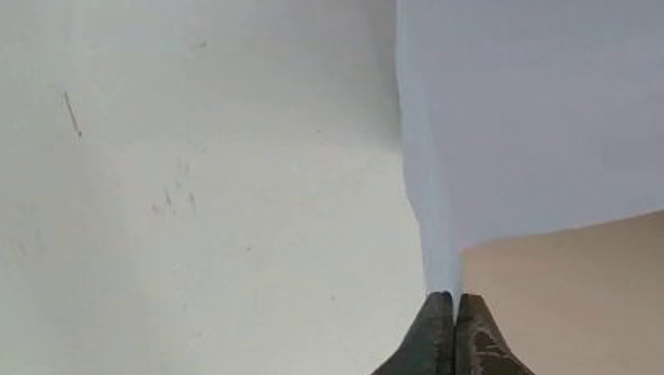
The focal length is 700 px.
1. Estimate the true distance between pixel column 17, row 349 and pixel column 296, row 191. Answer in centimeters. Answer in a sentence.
The 3D distance between pixel column 17, row 349 and pixel column 296, row 191 comes to 19.1 cm.
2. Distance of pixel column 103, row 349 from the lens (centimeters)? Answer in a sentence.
The distance from the camera to pixel column 103, row 349 is 44.2 cm.
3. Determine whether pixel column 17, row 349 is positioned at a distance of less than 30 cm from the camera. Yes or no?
No
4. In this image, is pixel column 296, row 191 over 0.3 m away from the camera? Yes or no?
Yes
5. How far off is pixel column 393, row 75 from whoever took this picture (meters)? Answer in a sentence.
In camera coordinates, pixel column 393, row 75 has a depth of 0.406 m.
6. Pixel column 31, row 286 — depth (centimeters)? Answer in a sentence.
In this image, the depth of pixel column 31, row 286 is roughly 44.5 cm.
